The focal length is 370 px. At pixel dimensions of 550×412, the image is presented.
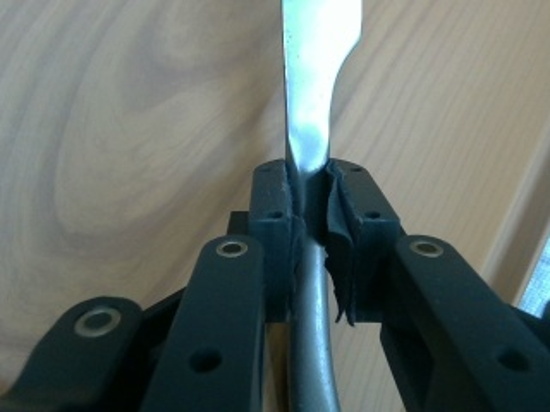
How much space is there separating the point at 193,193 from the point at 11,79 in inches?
2.24

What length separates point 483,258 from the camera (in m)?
0.15

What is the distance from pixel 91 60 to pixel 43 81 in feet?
0.05

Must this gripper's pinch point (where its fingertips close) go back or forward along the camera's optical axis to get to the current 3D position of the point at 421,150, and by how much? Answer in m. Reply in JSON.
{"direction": "forward", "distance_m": 0.026}

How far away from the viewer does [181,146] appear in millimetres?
114

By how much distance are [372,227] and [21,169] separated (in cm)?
9.4

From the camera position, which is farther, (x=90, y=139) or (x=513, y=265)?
(x=513, y=265)

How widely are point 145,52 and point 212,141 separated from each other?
0.106 ft

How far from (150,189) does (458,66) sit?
122 millimetres

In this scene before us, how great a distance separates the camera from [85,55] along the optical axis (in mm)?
106

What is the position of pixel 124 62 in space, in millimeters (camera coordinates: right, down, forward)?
(-44, -42, 109)

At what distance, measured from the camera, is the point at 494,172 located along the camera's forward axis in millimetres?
147

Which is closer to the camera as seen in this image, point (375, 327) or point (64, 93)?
point (64, 93)

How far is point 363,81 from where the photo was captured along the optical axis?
0.13 m

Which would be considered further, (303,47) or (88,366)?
(303,47)

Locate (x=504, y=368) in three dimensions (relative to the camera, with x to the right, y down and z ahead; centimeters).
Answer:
(2.9, 2.1, 4.7)

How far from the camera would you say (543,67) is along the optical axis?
0.15 meters

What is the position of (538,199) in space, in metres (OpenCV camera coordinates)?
(0.108, -0.002, 0.149)

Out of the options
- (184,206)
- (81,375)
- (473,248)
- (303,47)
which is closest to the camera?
(81,375)

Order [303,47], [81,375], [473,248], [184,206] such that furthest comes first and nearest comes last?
1. [473,248]
2. [184,206]
3. [303,47]
4. [81,375]

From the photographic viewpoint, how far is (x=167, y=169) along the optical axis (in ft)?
0.37

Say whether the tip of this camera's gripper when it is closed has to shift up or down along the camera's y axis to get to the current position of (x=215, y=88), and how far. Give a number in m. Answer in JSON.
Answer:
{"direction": "up", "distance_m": 0.039}

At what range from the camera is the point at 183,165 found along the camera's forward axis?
0.375ft

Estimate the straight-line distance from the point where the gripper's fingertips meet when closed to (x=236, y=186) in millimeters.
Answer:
27

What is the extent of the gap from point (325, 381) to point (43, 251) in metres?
0.09

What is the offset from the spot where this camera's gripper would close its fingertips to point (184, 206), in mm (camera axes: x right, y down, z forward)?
(-39, -2, 3)

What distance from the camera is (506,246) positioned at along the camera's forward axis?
14.8cm
